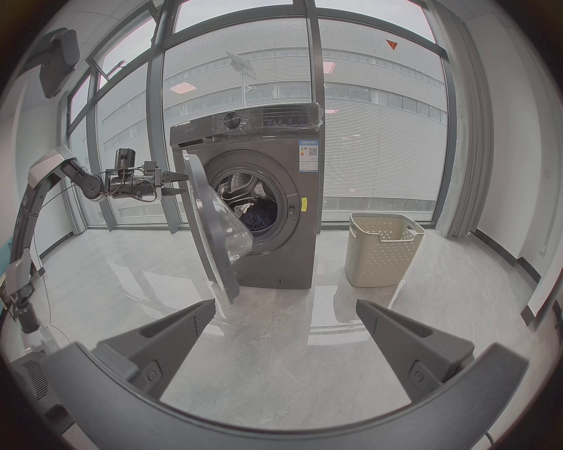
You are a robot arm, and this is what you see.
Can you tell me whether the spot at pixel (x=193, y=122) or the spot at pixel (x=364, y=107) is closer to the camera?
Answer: spot at pixel (x=193, y=122)
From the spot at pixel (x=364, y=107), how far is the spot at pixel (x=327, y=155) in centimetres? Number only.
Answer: 50.5
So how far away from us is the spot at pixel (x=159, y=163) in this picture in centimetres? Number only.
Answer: 114.9
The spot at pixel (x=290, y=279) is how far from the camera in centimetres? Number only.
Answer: 73.9
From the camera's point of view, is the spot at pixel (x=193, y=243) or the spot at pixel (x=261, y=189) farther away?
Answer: spot at pixel (x=193, y=243)
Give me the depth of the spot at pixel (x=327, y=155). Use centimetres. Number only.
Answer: 112.8
